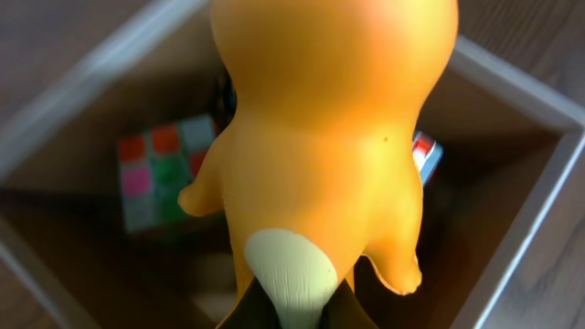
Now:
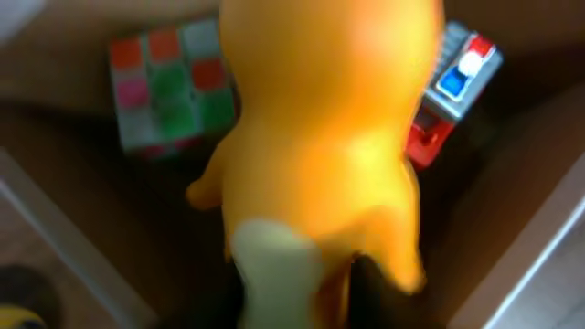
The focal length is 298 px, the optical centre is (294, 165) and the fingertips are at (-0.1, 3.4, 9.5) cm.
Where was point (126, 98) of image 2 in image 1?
[131, 187]
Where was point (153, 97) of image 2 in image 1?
[155, 185]
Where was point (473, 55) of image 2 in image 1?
[419, 151]
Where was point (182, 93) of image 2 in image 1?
[181, 181]
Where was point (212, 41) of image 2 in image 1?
[207, 136]
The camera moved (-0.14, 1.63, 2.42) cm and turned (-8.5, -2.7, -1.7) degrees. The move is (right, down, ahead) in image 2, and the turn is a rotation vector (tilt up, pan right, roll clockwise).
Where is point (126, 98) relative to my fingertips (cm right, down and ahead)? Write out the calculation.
In image 1: (131, 187)
Lens distortion: small
With the camera's turn undone = (131, 187) rotated by (8.5, 2.7, 1.7) degrees = (149, 138)
Disparity in y = 138 - 98 = 40 px
Pixels from centre = 138 - 165 = -27 px
Depth = (focal length × move down - pixels from centre × move ahead) / disparity = (298 × 1.63 - (-27) × 2.42) / 40 = (485.74 - (-65.34)) / 40 = 551.08 / 40 = 13.8 cm
Right of the camera ≈ -7.9 cm
Down from the camera ≈ -3.2 cm
From the fingertips = (right, down, depth) - fingertips = (-7.9, -3.2, 13.8) - (-0.1, 3.4, 9.5) = (-7.8, -6.6, 4.3) cm
Between the fingers? no
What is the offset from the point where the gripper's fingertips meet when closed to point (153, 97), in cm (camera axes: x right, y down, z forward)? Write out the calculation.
In image 1: (155, 185)
Lens distortion: small
With the camera's turn undone = (155, 185) rotated by (8.5, 2.7, 1.7) degrees = (172, 137)
Disparity in y = 137 - 97 = 40 px
Pixels from centre = 137 - 165 = -28 px
Depth = (focal length × move down - pixels from centre × move ahead) / disparity = (298 × 1.63 - (-28) × 2.42) / 40 = (485.74 - (-67.76)) / 40 = 553.5 / 40 = 13.8 cm
Right of the camera = (x - centre x) × depth / focal length = (153 - 294) × 13.8 / 298 = -6.5 cm
Down from the camera = (y - centre y) × depth / focal length = (97 - 165) × 13.8 / 298 = -3.1 cm
From the fingertips = (right, down, depth) - fingertips = (-6.5, -3.1, 13.8) - (-0.1, 3.4, 9.5) = (-6.4, -6.5, 4.3) cm
Between the fingers? no
